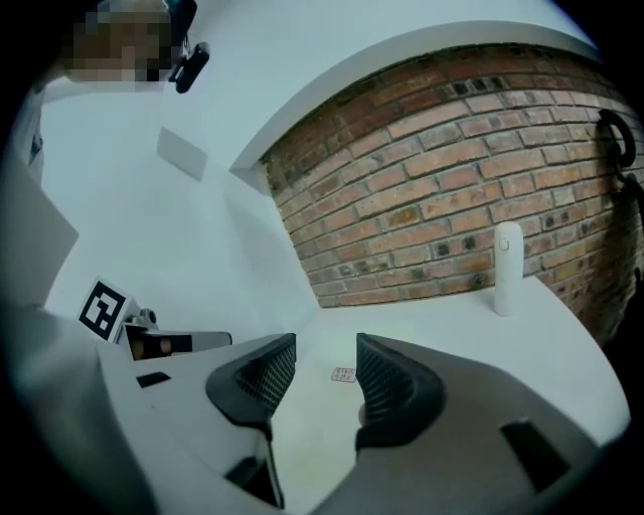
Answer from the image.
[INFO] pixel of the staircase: staircase not found
